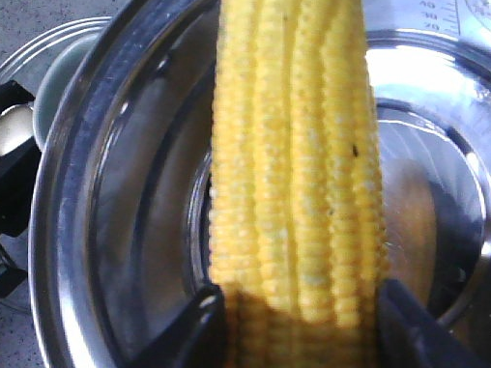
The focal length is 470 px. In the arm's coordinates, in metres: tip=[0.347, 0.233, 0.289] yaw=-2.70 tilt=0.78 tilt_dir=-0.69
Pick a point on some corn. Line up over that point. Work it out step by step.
Corn: pixel (296, 160)
Going straight down, the gripper lands at: (302, 316)
Offset right in the picture ≈ 0.007 m
Offset up in the picture ≈ 0.033 m
Picture right, in the arm's axes = (cos(yaw), sin(yaw)) = (cos(-2.70), sin(-2.70)) = (-0.904, -0.427)
Picture up, in the arm's axes = (-sin(yaw), cos(yaw)) = (0.427, -0.904)
Move = offset right * picture right + offset up * picture up = 0.007 * (-0.904, -0.427) + 0.033 * (0.427, -0.904) = (0.008, -0.033) m
New position = tip + move = (0.347, 0.233) + (0.008, -0.033) = (0.355, 0.200) m
Distance to move = sqrt(0.008^2 + (-0.033)^2) = 0.034 m
Already lined up (within 0.02 m)? 0.034 >= 0.02, so no
